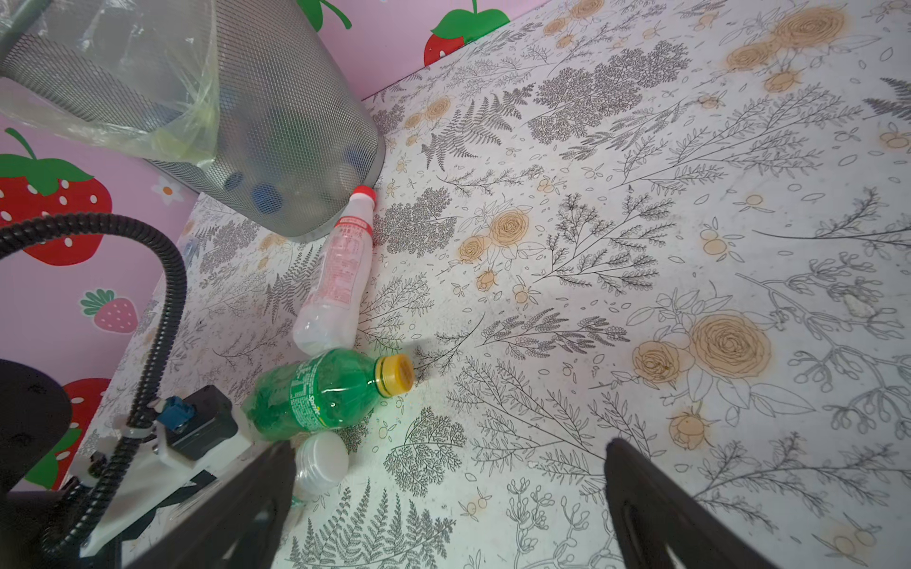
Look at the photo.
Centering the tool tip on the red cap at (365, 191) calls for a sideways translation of 0.105 metres left.
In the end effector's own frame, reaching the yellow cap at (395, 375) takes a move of 0.041 metres left, 0.091 metres down and 0.132 metres forward.
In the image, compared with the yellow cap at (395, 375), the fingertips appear lower.
